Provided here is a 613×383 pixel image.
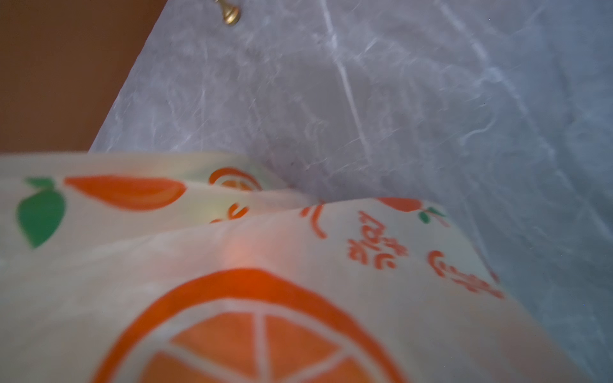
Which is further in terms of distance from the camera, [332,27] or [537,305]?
[332,27]

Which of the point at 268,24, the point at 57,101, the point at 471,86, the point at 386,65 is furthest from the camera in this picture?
the point at 57,101

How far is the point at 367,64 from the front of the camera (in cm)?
25.0

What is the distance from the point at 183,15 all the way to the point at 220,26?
109 millimetres

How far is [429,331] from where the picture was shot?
7.9cm

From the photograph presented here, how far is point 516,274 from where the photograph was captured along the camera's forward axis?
0.560 ft

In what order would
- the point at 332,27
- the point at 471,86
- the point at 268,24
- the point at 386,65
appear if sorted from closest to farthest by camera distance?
the point at 471,86 < the point at 386,65 < the point at 332,27 < the point at 268,24

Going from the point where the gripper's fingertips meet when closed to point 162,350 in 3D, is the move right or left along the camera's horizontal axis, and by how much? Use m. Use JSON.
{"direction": "left", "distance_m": 0.036}

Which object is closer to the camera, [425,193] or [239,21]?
[425,193]

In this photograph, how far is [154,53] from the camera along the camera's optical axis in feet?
1.342

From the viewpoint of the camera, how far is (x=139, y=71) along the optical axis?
41.5 centimetres

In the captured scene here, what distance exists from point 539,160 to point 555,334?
12.4 cm

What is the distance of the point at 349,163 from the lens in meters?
0.235

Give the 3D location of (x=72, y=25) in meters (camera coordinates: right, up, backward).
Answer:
(-0.397, 0.261, -0.373)

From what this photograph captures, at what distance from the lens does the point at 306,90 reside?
272 mm

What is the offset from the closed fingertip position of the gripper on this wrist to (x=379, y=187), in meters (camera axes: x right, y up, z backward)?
(0.081, 0.048, -0.126)

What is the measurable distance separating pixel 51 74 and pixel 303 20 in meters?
0.455

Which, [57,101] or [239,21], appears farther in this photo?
[57,101]

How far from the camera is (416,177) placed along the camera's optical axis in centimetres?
20.9

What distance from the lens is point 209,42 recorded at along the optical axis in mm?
357

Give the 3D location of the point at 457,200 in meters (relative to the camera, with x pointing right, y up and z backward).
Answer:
(0.142, -0.013, -0.194)

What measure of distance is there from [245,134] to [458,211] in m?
0.255

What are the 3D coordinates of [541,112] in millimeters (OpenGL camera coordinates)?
(207, 59, -185)

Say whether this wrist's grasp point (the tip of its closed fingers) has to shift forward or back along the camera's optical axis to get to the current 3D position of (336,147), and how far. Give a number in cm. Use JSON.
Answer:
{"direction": "forward", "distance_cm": 15.0}

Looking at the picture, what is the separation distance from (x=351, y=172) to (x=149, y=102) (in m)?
0.381

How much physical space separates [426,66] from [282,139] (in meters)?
0.173

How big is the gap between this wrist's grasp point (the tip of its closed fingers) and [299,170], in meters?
0.173
